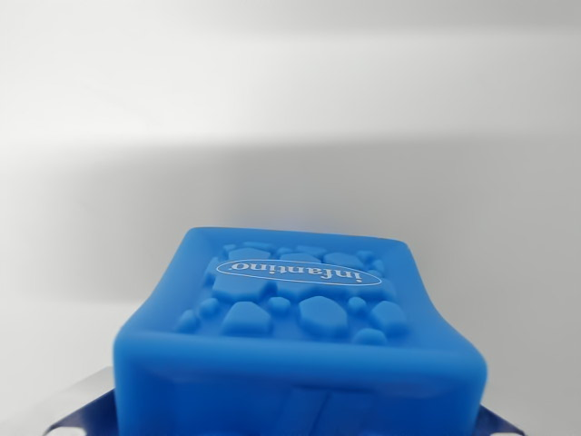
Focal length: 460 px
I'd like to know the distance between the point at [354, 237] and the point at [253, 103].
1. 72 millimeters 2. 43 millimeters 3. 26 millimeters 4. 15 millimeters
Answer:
2
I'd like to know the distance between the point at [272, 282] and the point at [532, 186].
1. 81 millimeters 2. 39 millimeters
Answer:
1
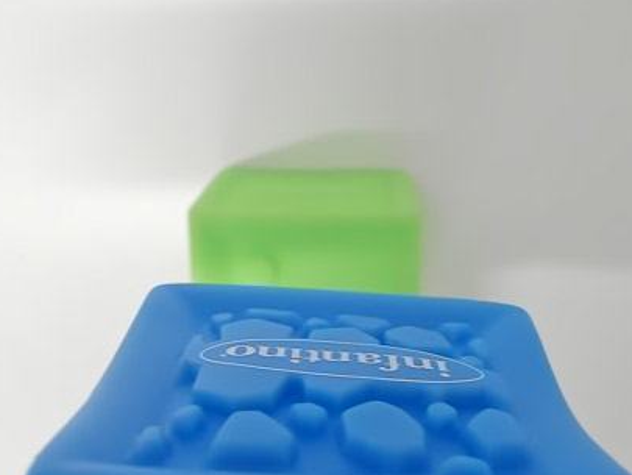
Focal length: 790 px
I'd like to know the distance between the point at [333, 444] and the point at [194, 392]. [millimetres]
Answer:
16 millimeters
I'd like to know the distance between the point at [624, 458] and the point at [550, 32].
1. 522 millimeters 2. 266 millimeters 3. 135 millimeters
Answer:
3
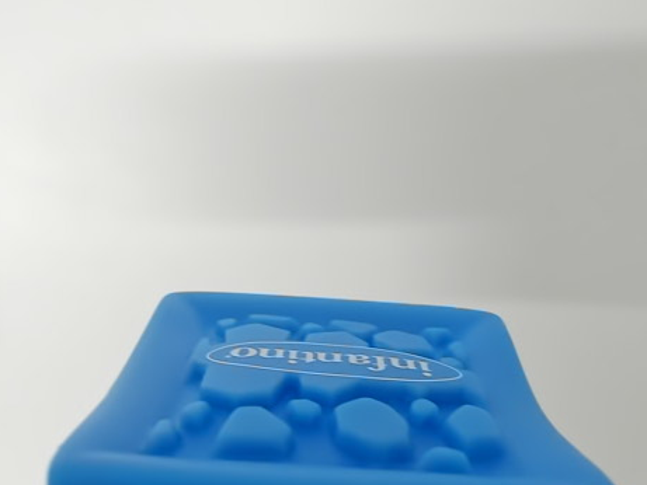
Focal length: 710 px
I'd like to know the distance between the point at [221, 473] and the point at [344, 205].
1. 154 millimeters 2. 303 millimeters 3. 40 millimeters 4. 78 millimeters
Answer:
1
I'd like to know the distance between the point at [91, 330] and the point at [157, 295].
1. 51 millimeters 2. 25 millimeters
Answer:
2
